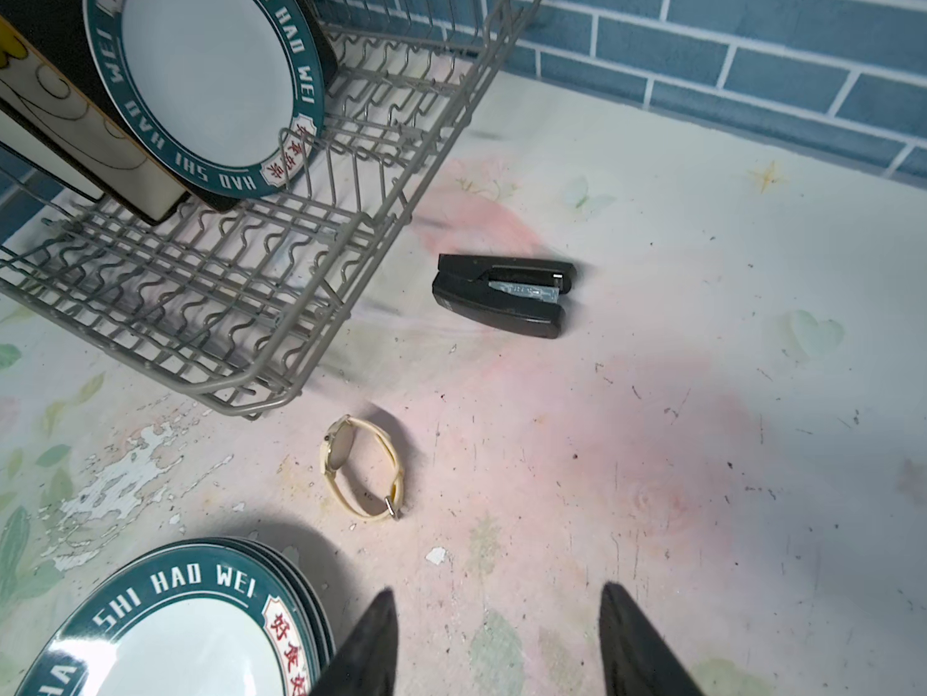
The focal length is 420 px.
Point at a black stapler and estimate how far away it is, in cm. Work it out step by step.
Position in the image: (503, 293)
Opposite edges: (433, 282), (557, 300)
Apparent size = √((557 - 433)² + (300 - 282)²) = 125 px
Real size ≈ 9.3 cm
Distance from the camera = focal length · real size / apparent size = 420 · 9.3 / 125 = 31.2 cm
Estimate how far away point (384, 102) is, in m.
0.448
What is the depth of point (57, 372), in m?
0.365
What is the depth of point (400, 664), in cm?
24.8
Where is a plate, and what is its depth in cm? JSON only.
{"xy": [203, 45], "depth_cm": 32.6}
